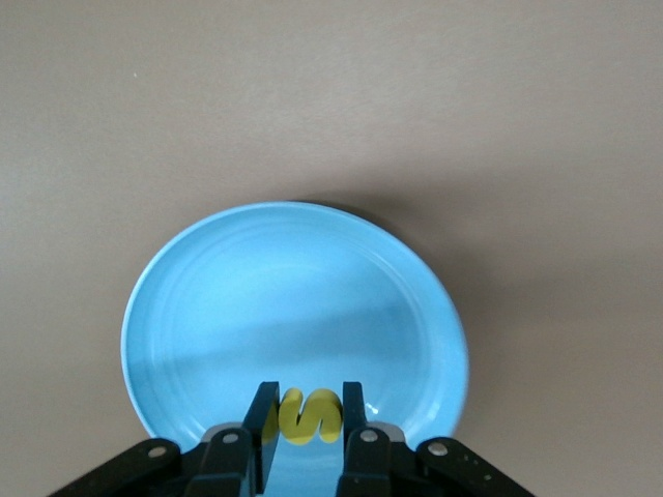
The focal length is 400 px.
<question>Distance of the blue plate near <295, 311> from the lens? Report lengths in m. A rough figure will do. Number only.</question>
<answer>0.24</answer>
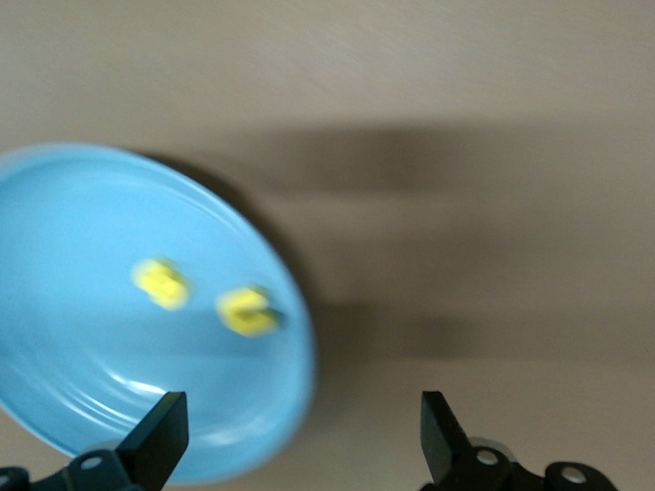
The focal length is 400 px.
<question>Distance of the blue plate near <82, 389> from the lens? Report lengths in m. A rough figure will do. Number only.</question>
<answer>0.24</answer>
